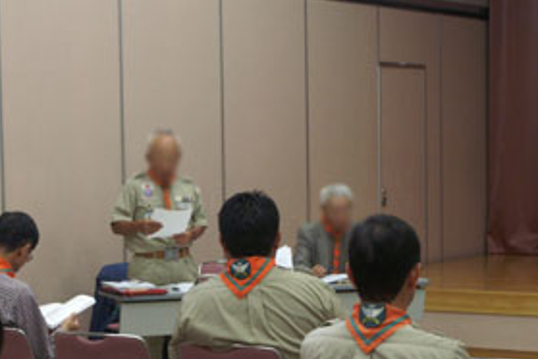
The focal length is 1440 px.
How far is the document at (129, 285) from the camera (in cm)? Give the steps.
Edge pixels: (102, 285), (156, 286)
Physical size ≈ 31.9 cm
Size in pixels = √((156 - 102)² + (286 - 285)²) = 54 px
Depth = focal length · physical size / size in pixels = 1440 · 31.9 / 54 = 850.7 cm
